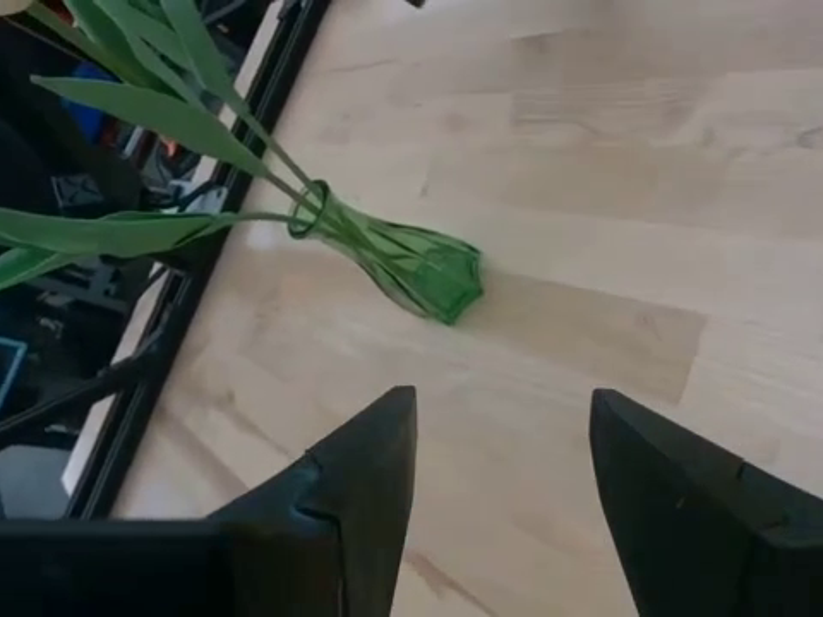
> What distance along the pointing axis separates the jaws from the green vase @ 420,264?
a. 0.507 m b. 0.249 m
b
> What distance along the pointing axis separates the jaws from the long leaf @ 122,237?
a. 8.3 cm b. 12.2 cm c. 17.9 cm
b
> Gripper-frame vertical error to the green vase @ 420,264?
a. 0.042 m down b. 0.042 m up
a
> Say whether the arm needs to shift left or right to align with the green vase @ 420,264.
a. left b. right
a
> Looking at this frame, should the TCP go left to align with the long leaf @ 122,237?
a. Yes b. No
a
